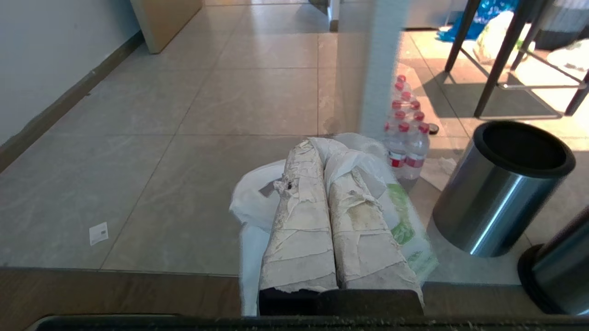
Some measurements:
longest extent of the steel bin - 14.7in
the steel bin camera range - 26.5in
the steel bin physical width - 8.4in
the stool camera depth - 43.0in
